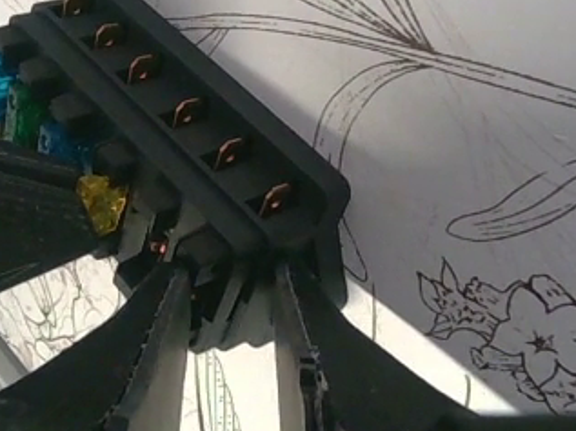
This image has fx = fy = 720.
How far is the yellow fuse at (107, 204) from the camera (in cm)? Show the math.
True span ≈ 1.2 cm
Edges: (94, 175), (117, 225)
Apparent span = √((117 - 94)² + (225 - 175)²) = 55 px
Depth = focal length · true span / apparent span = 720 · 1.2 / 55 = 15.7 cm
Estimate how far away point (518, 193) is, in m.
0.119
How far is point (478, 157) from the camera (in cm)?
12.3
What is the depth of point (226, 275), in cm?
14.0
